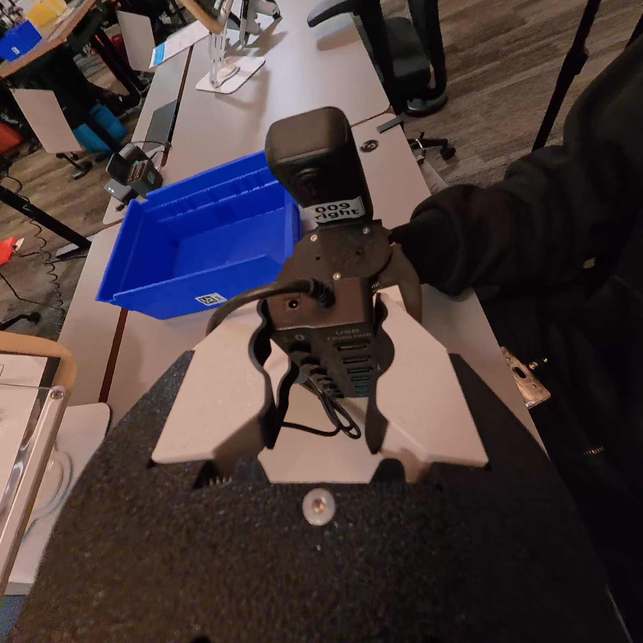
Let me know the depth of the table @ <222, 115>. In m, please. -> approx. 0.75 m
Let me know the depth of point <44, 174>. In m, please. -> approx. 3.06 m
Let me know the depth of point <65, 264>. In m, please. -> approx. 2.10 m
Let me know the depth of point <73, 39>. In m, please. -> approx. 2.11 m
Let me know the depth of point <32, 136>. In m, please. -> approx. 3.69 m
Let me know the depth of point <562, 144>. In m, please. -> approx. 0.28 m
